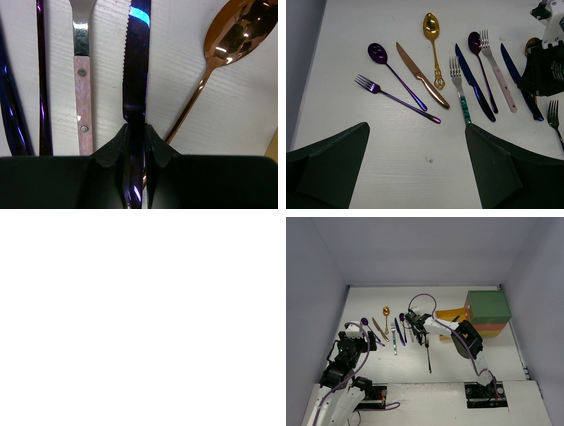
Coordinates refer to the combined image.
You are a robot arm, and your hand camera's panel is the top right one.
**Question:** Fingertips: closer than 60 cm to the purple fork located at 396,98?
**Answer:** yes

